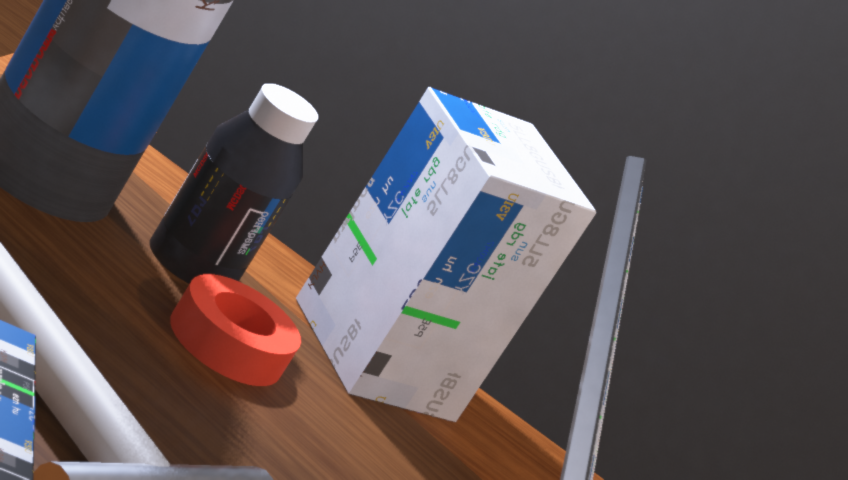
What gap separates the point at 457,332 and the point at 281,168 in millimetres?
114

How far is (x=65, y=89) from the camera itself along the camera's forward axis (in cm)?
117.8

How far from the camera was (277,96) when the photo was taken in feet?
3.958

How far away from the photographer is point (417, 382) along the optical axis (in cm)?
122.6

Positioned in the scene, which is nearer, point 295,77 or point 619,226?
point 619,226

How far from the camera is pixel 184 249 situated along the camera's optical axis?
3.990 feet

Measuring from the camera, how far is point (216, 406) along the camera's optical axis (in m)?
1.134

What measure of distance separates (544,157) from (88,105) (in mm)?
218

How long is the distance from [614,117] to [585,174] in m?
0.039

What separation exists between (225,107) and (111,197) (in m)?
0.369

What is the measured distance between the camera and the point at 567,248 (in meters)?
1.211

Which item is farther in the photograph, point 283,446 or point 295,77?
point 295,77

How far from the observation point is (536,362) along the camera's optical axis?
1.553 meters

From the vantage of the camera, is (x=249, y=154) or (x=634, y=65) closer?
(x=249, y=154)

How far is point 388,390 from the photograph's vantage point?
1222 millimetres

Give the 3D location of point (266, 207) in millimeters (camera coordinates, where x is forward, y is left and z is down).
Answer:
(1209, 74, -15)

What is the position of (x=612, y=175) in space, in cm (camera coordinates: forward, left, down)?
(151.2, -11.1, -3.8)
